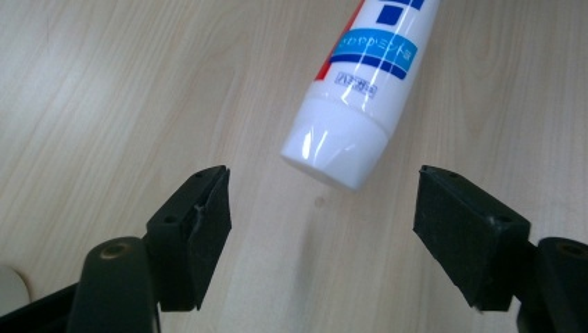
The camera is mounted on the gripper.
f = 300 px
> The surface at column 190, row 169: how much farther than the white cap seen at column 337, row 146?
~92 mm
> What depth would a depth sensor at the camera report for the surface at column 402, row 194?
~177 mm
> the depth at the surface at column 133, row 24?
~243 mm
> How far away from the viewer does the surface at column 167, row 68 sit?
~225 mm
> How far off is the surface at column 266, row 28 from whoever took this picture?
~223 mm
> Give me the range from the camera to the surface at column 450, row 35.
~200 mm
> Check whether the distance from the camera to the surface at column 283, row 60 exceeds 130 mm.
yes
